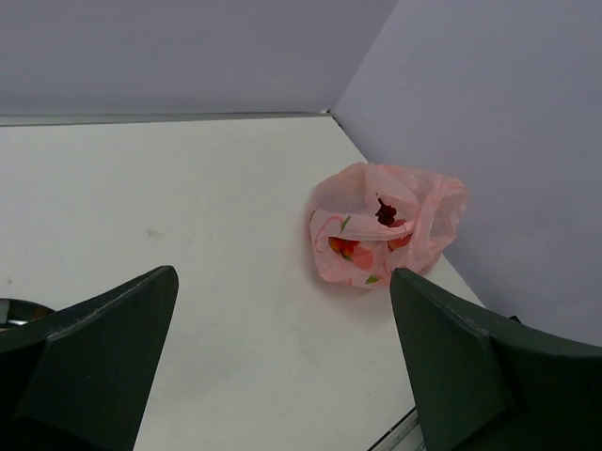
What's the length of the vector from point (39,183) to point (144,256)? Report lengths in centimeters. 20
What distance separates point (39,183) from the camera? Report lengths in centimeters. 55
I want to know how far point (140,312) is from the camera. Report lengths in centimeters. 12
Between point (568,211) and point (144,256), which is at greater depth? point (568,211)
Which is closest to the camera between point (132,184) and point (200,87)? point (132,184)
